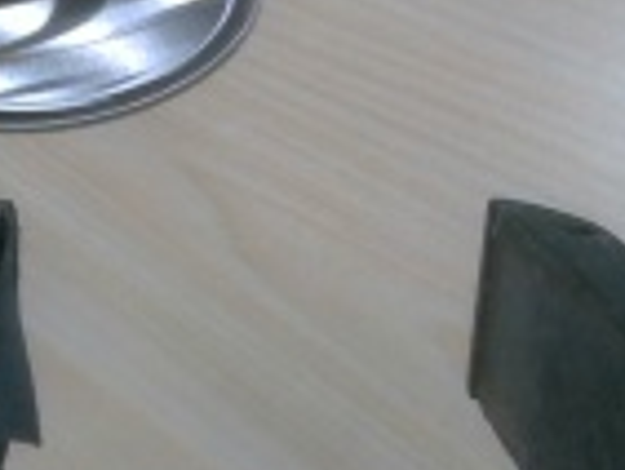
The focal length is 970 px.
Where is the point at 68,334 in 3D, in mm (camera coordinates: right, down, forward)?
(-63, 25, 241)

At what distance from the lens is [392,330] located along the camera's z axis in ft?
0.81

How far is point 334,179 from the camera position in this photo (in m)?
0.28

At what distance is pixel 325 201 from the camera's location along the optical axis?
0.905 ft

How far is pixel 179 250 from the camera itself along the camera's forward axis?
0.26 meters

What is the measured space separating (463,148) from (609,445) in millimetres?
217

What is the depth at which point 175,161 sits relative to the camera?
0.929ft

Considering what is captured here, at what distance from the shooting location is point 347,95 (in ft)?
1.01

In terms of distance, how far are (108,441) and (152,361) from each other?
2.4cm

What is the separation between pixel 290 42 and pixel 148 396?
14.2 cm

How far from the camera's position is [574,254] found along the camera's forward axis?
0.290 ft

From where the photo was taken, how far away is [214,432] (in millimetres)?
226

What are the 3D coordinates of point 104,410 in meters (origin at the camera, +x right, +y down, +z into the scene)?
(-0.050, 0.042, 0.227)

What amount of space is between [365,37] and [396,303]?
11.1 cm

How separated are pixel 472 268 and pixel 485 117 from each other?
0.06m

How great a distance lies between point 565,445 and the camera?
8.8cm

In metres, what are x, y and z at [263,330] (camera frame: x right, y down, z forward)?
(-0.013, 0.024, 0.246)

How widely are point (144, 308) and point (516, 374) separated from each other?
0.539 feet
